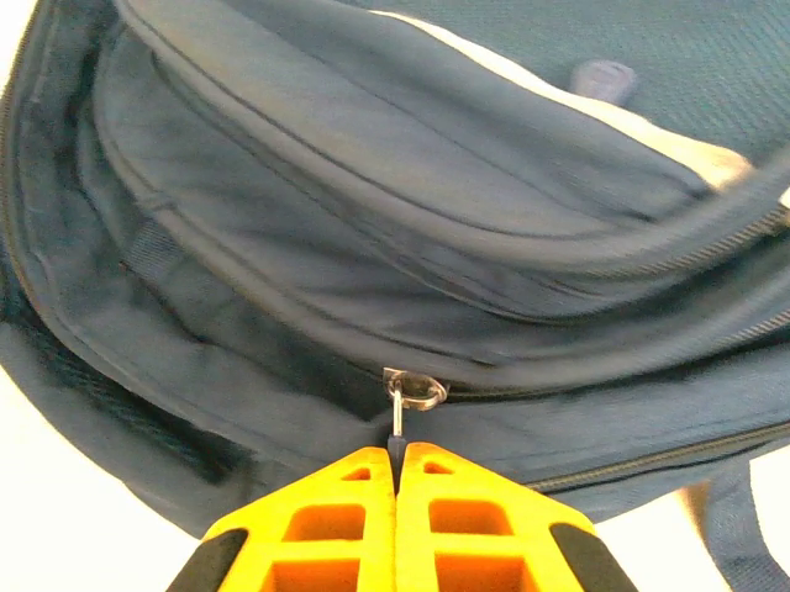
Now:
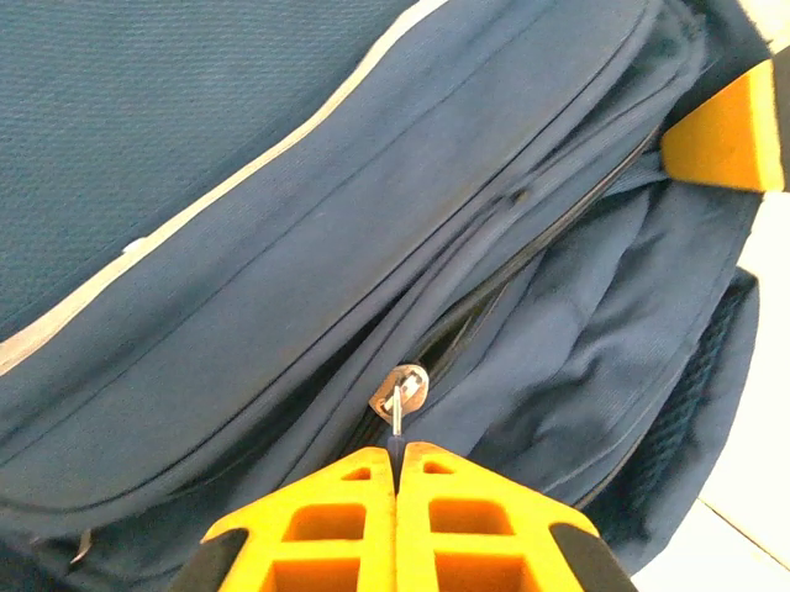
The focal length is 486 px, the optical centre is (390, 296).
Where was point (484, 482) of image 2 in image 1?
on the gripper
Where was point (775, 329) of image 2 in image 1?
out of view
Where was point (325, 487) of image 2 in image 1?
on the gripper
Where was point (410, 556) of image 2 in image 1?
on the gripper
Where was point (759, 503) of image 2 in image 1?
out of view
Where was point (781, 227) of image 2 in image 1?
out of view
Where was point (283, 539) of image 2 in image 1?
on the gripper
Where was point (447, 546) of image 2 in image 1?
on the gripper
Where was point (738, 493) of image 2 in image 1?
out of view
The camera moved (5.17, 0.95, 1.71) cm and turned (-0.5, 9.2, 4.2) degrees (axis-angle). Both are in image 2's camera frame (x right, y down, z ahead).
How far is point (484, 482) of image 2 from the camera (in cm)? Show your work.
Same point in image 1: it moves with the camera, so can't triangulate
Estimated depth ≈ 7.4 cm
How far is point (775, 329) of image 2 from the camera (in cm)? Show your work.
Same point in image 1: out of view, so can't triangulate
Estimated depth ≈ 23.9 cm
